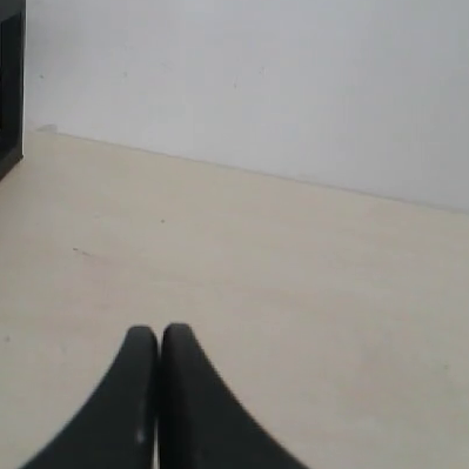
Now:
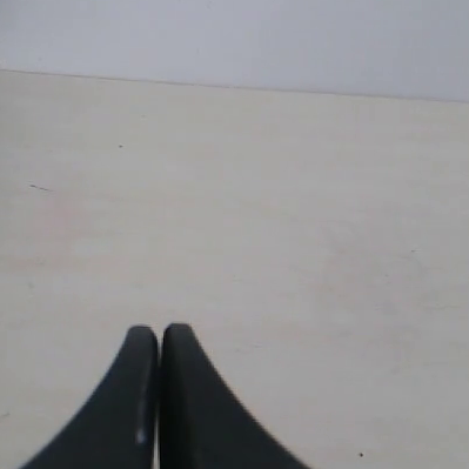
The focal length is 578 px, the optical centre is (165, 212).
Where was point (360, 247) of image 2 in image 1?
[391, 355]
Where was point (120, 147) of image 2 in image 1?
[162, 222]
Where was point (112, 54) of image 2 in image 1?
[165, 132]
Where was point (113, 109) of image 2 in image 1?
[159, 184]
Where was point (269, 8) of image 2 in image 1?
[320, 109]
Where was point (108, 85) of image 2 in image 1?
[157, 160]
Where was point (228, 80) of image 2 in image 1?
[273, 169]
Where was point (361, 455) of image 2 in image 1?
out of view
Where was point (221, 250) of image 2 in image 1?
[251, 339]
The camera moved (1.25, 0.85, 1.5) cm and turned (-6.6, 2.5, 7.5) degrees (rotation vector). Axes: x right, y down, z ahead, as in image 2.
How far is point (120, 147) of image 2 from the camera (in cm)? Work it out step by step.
Match in image 1: (162, 222)
Lens distortion: small
Corrected for the turn = (162, 222) rotated by (6.6, -2.5, -7.5) degrees = (134, 157)
Disparity in x = 134 - 120 = 14 px
Pixels from centre = 134 - 165 = -31 px
Depth = (focal length * move right - pixels from centre * move ahead) / disparity = (578 * 1.25 - (-31) * 1.5) / 14 = (722.5 - (-46.5)) / 14 = 769 / 14 = 54.9 cm
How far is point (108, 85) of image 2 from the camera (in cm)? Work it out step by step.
Match in image 1: (157, 160)
Lens distortion: small
Corrected for the turn = (157, 160) rotated by (6.6, -2.5, -7.5) degrees = (120, 95)
Disparity in x = 120 - 108 = 12 px
Pixels from centre = 120 - 165 = -45 px
Depth = (focal length * move right - pixels from centre * move ahead) / disparity = (578 * 1.25 - (-45) * 1.5) / 12 = (722.5 - (-67.5)) / 12 = 790 / 12 = 65.8 cm
